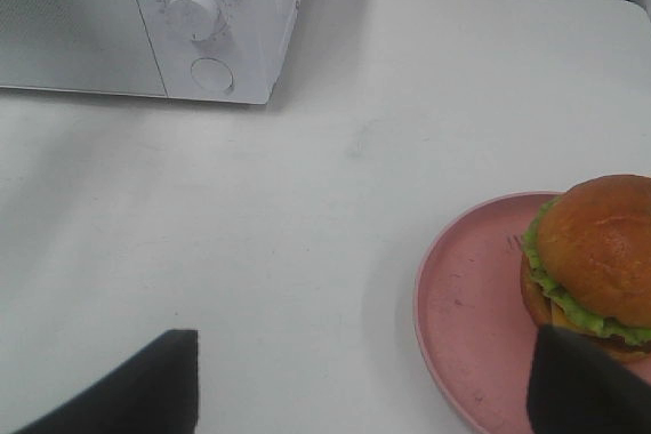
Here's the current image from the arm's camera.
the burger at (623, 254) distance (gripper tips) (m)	0.224
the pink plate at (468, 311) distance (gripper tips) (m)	0.281
